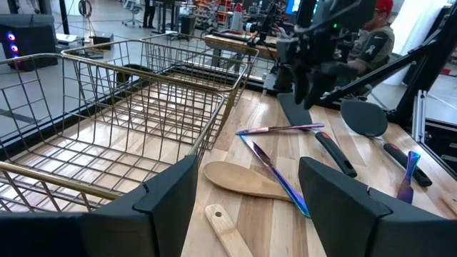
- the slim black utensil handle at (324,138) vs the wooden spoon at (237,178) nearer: the wooden spoon
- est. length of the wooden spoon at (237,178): 13.5cm
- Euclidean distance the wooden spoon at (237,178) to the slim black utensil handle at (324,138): 22.7cm
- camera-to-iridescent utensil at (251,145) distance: 45.2cm
